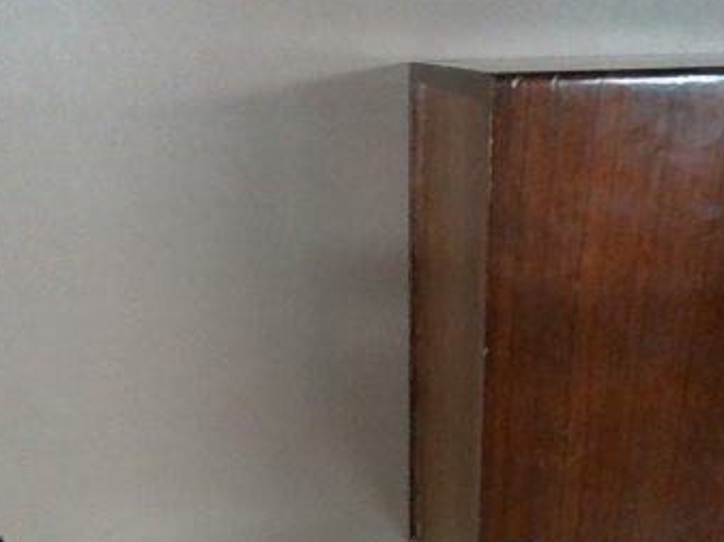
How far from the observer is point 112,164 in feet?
1.727

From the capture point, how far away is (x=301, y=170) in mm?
540

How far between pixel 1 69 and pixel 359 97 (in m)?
0.226

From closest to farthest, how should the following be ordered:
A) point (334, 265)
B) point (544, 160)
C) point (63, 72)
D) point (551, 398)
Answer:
point (544, 160) < point (551, 398) < point (63, 72) < point (334, 265)

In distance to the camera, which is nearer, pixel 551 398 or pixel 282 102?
pixel 551 398

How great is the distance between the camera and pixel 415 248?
542 mm

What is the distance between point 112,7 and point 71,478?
324 mm

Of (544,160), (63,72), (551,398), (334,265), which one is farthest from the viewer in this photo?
(334,265)

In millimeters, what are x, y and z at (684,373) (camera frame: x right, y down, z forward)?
(137, 44, 366)

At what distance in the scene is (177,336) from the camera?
56.0cm

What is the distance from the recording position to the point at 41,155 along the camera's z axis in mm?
521

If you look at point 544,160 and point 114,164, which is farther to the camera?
point 114,164

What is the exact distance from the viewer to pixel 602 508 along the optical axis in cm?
38.0

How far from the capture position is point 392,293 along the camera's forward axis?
0.567 meters

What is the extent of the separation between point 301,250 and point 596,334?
0.243m

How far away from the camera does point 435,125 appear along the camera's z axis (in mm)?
458

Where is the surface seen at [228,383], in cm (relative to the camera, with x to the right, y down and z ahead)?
(-9.3, 7.8, 57.2)

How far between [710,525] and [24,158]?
439 mm

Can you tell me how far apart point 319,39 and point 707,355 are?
295 millimetres

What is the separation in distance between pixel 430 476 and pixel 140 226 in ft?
0.797

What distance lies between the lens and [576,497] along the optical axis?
377 millimetres

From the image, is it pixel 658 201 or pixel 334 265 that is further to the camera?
pixel 334 265

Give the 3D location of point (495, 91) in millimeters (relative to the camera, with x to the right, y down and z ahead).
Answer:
(51, -70, 328)
